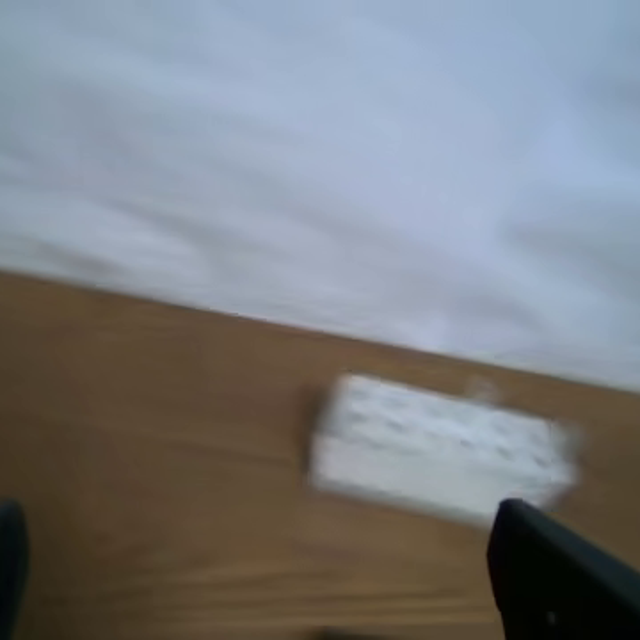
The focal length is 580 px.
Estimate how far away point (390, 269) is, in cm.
56.5
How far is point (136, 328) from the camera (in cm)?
57.9
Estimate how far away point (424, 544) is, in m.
0.467
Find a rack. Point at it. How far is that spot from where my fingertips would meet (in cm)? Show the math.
Where the fingertips would meet: pixel (256, 534), depth ~ 9.7 cm
Rack: pixel (441, 450), depth ~ 43.4 cm
Forward = object depth - fingertip depth = 43.4 - 9.7 = 33.7 cm
Right of the fingertips ~ 14.0 cm
Down from the fingertips ~ 6.2 cm
Distance = sqrt(forward**2 + right**2 + down**2) = sqrt(33.7**2 + 14.0**2 + 6.2**2) = 37.0 cm
